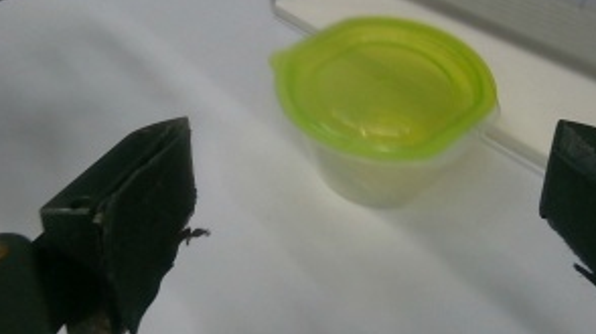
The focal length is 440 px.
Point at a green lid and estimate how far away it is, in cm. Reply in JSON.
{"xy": [386, 86], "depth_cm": 22.1}
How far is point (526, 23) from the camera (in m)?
0.325
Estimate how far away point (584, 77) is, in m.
0.280
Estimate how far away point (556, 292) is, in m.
0.201
